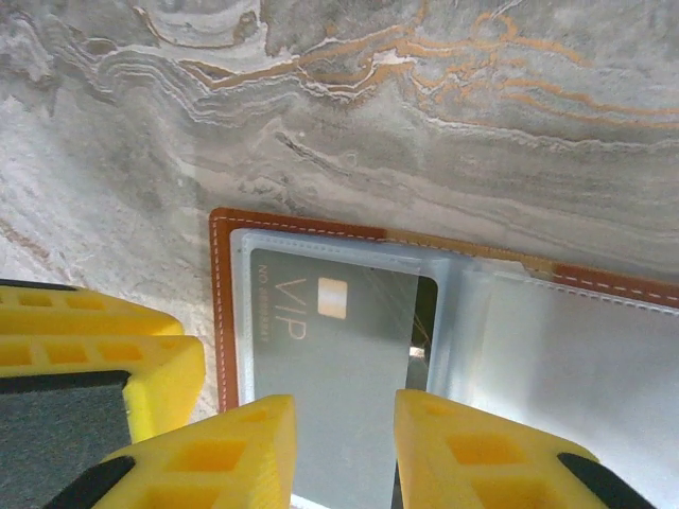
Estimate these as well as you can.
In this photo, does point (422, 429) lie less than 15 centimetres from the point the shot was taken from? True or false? true
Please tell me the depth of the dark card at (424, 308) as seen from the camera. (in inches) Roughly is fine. I'd estimate 4 inches.
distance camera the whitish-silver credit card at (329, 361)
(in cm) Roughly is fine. It's roughly 13 centimetres from the lens.
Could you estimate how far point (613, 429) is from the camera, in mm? About 103 millimetres from the camera.
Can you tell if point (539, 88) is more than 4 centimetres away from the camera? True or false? true
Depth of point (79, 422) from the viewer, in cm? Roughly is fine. The camera is 8 centimetres from point (79, 422).
